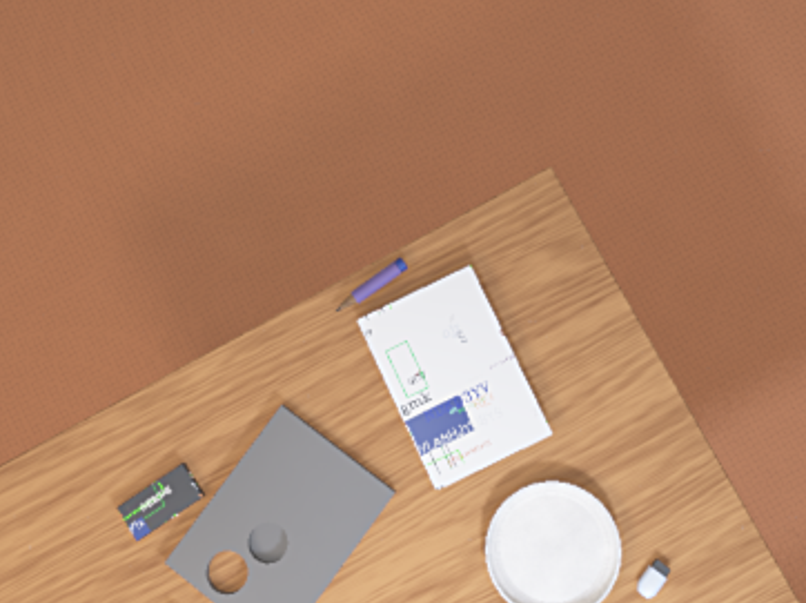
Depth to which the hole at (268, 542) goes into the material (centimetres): 1.0 centimetres
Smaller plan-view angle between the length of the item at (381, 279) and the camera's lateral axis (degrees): 35°
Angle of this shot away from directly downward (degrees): 5°
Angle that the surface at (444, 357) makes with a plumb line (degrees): 90°
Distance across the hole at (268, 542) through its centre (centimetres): 3.9 centimetres
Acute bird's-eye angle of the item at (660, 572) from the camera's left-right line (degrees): 53°
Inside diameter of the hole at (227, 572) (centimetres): 4.2 centimetres
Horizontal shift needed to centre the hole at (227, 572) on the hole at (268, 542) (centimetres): 4.9 centimetres
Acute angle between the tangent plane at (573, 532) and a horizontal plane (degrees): 0°
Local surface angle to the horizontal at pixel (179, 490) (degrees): 1°
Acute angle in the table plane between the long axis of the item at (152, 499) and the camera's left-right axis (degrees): 34°
